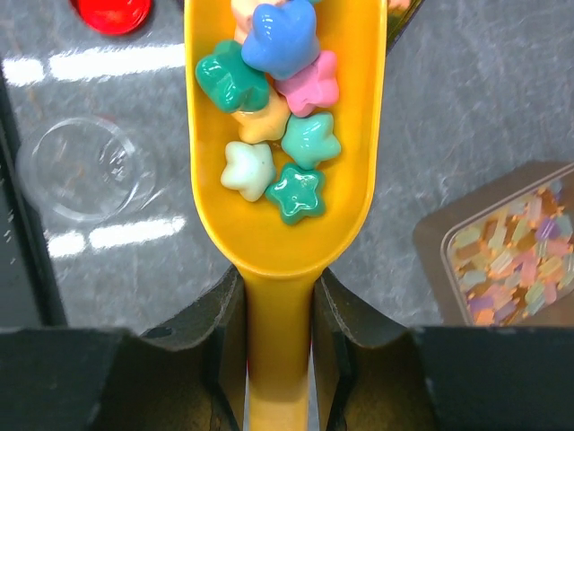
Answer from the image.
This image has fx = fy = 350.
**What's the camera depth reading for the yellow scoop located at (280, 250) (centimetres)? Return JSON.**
{"answer_cm": 11.5}

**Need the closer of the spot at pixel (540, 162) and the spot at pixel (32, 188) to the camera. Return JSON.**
{"answer": "spot at pixel (32, 188)"}

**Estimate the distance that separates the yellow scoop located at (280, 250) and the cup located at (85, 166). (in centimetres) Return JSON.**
{"answer_cm": 27.5}

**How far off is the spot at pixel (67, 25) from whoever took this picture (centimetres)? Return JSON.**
{"answer_cm": 29.4}

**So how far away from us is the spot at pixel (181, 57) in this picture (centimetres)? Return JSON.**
{"answer_cm": 31.4}

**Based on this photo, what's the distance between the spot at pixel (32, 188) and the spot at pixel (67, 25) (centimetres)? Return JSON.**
{"answer_cm": 14.3}

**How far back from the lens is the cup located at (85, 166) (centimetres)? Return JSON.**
{"answer_cm": 31.5}

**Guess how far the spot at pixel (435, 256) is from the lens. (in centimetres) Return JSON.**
{"answer_cm": 35.3}

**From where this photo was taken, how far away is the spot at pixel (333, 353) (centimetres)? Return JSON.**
{"answer_cm": 7.5}

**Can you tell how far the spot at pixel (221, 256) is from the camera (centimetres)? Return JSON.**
{"answer_cm": 35.2}

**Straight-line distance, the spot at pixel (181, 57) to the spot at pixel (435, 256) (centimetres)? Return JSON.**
{"answer_cm": 30.9}

